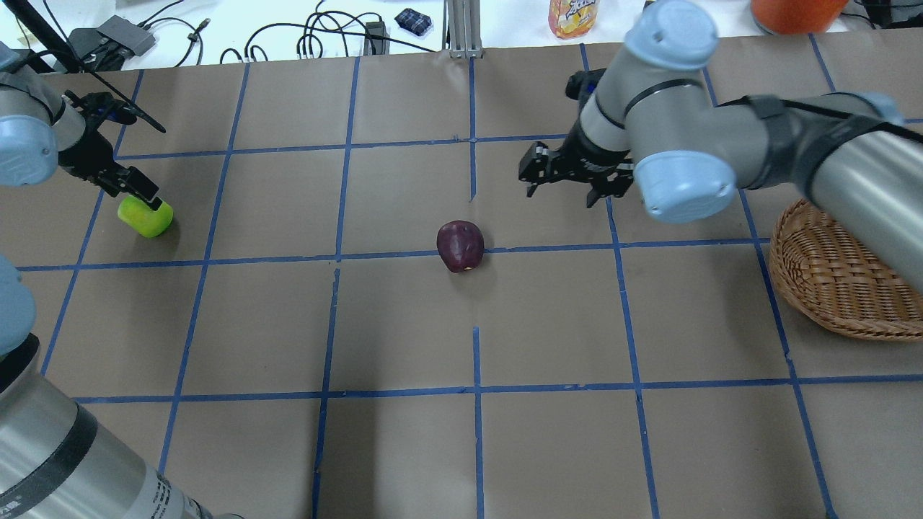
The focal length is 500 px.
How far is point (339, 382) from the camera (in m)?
0.804
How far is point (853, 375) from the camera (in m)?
0.768
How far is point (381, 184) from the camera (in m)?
0.951
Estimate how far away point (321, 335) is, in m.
0.835
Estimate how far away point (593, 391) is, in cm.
77.4
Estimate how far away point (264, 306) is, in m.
0.864
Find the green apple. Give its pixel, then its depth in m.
(135, 213), 0.866 m
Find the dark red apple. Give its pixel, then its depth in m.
(460, 244), 0.816 m
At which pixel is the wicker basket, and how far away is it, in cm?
(833, 274), 80.9 cm
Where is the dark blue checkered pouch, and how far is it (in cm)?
(411, 20), 120.8 cm
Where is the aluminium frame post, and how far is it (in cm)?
(465, 40), 102.3 cm
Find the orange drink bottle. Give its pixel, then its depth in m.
(566, 19), 1.136 m
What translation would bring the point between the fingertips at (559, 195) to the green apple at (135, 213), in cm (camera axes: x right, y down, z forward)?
-70.6, 1.5, 12.4
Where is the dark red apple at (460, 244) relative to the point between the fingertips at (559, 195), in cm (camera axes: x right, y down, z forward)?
-14.6, 6.9, 7.4
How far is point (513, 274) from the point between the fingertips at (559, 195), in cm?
17.9
